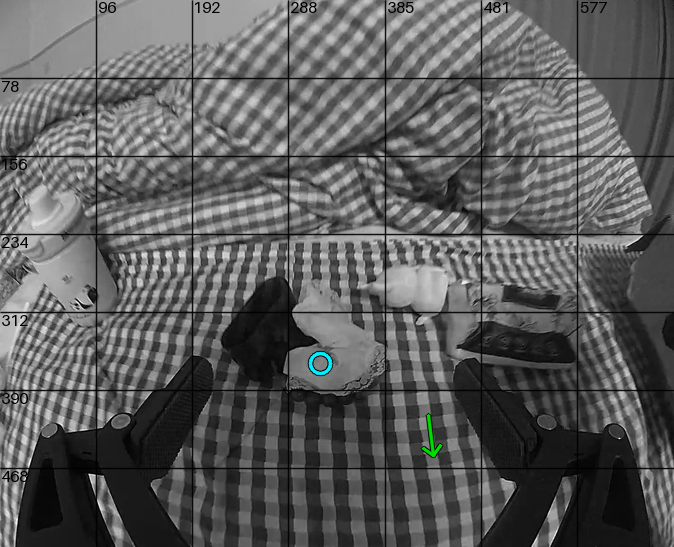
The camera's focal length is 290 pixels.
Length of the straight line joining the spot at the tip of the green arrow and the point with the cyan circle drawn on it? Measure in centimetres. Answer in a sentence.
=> Between the spot at the tip of the green arrow and the point with the cyan circle drawn on it, the distance is 10.7 cm.
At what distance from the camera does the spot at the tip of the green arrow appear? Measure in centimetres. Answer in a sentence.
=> The spot at the tip of the green arrow has a depth from the camera of 17.2 cm.
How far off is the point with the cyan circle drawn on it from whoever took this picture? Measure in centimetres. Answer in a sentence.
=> From the lens, the point with the cyan circle drawn on it is about 19.4 cm away.
